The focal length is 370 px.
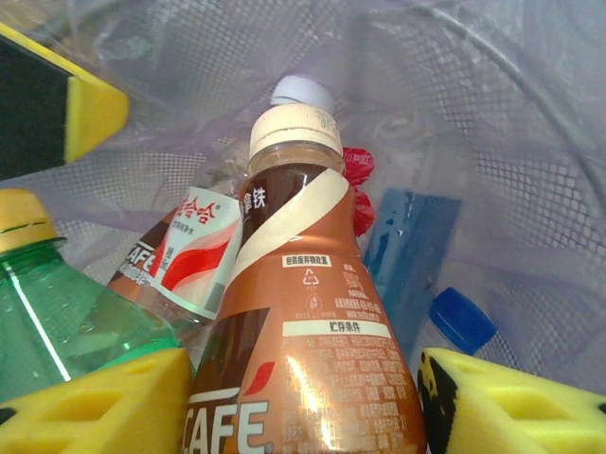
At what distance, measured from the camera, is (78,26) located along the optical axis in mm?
142

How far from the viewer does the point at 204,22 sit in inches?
5.92

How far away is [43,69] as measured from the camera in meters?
0.12

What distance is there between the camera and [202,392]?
82 mm

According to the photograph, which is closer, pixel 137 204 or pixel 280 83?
pixel 280 83

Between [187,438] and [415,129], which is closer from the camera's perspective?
[187,438]

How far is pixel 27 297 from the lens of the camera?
9.4 cm

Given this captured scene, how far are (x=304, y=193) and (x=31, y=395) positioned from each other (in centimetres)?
7.5

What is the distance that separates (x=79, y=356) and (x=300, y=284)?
5.8 centimetres

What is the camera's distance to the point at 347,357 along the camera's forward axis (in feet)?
0.26

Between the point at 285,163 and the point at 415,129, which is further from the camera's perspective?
the point at 415,129

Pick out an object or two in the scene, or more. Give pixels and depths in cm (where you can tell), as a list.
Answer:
- white cap [302, 92]
- brown coffee bottle [303, 323]: 8.2 cm
- blue cap [462, 319]
- red-and-white label [189, 255]: 15.2 cm
- green bottle [57, 323]: 9.4 cm

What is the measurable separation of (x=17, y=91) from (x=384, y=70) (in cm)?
13.0

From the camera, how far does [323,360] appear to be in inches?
3.01

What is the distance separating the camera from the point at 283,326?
81mm

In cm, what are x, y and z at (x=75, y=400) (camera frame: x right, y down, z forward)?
(-4.2, 3.3, 7.0)

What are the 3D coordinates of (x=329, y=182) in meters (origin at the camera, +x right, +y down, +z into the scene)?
(0.009, -0.013, 0.109)

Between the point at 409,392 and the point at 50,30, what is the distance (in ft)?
0.57
